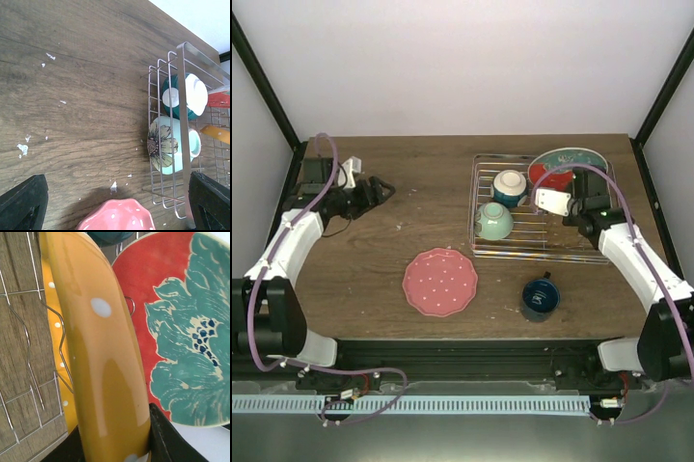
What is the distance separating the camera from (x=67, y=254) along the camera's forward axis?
0.205 ft

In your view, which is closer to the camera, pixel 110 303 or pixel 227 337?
pixel 110 303

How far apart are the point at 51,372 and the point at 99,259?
0.222 meters

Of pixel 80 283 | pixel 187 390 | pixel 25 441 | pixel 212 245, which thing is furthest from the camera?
pixel 25 441

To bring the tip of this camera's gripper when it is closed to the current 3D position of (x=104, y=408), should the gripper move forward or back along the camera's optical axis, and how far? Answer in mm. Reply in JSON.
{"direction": "back", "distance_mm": 36}

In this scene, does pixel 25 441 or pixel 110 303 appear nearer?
pixel 110 303

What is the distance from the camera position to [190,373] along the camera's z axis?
0.682 ft

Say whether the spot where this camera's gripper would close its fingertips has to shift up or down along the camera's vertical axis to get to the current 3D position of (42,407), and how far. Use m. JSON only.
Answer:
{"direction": "down", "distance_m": 0.052}

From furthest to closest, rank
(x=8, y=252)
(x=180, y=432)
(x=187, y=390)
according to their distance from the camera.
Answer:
(x=180, y=432) → (x=187, y=390) → (x=8, y=252)

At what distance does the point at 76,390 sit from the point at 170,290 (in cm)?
16.9

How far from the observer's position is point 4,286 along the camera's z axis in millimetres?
191

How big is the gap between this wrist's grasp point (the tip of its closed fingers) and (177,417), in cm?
15.6

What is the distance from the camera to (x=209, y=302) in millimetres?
167

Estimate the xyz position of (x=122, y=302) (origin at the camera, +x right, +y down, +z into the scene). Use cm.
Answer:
(0.3, -1.7, 7.2)

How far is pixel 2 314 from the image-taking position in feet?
0.651

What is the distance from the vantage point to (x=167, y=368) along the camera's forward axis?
0.760ft

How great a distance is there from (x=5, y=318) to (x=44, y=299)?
49mm

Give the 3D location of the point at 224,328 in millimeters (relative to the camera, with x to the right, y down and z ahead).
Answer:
(98, -17, 164)

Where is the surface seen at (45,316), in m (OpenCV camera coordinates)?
(-0.086, -0.038, 0.234)

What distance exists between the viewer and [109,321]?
6.5cm

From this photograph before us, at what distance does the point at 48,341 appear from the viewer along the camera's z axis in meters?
0.247

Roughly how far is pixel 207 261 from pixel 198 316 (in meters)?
0.050

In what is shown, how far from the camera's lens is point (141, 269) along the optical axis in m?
0.206

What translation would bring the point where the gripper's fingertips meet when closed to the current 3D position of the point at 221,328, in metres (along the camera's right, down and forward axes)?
(0.092, -0.051, 0.071)

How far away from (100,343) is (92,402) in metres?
0.019

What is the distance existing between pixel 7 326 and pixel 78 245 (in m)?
0.175

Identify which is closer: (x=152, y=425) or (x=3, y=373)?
(x=152, y=425)
